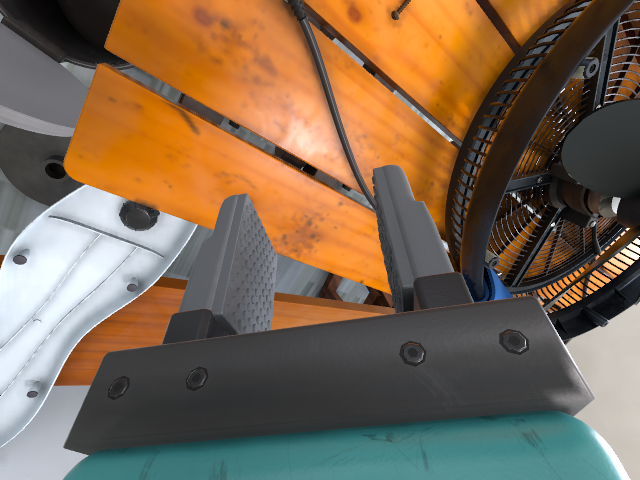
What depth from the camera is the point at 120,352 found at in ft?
0.24

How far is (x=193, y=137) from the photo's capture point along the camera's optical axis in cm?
24.7

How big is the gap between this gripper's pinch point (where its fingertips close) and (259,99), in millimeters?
162

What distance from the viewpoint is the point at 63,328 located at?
0.57 metres

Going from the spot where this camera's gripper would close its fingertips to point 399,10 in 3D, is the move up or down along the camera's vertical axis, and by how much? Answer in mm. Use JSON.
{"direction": "up", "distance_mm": 168}

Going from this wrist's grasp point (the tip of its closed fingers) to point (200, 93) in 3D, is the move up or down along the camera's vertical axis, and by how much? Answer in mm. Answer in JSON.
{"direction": "up", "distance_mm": 97}

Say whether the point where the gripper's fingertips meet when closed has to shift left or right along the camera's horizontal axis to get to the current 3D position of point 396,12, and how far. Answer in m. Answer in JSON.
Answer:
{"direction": "right", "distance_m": 0.059}

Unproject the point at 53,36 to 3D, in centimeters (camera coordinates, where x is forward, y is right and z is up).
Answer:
(53.6, -44.2, 33.8)

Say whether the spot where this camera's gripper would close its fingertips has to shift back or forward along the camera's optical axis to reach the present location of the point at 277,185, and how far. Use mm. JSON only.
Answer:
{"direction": "forward", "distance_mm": 159}

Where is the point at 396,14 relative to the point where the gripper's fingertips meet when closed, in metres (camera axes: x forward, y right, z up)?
(0.117, 0.059, 0.164)

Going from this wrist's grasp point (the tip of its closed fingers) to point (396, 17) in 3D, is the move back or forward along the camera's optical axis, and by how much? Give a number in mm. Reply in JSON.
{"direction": "forward", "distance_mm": 119}

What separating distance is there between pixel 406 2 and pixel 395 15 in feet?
0.04

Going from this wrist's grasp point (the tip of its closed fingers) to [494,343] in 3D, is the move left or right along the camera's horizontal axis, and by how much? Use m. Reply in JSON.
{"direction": "right", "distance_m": 0.032}

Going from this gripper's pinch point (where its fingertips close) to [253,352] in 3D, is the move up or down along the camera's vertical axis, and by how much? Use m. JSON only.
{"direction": "down", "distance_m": 0.032}

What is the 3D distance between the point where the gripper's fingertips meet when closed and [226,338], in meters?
0.07

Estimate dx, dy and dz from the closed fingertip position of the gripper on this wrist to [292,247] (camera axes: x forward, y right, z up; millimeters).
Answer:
(197, -28, -17)

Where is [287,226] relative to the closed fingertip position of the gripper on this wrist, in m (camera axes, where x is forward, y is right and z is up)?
(0.183, -0.031, 0.004)

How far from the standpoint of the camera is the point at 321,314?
78.0 cm

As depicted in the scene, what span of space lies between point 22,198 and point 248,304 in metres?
1.06
